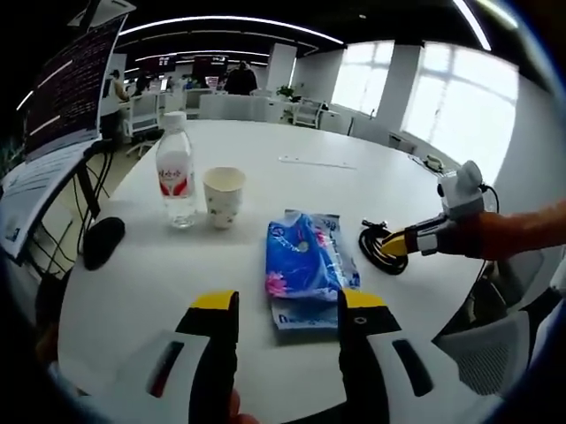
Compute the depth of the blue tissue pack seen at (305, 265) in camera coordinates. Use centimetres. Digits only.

22.5

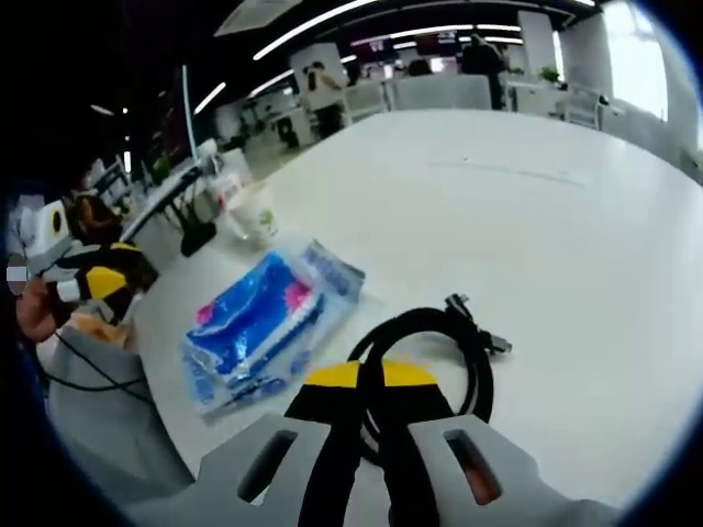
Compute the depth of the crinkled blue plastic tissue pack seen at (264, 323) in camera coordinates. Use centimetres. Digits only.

19.5

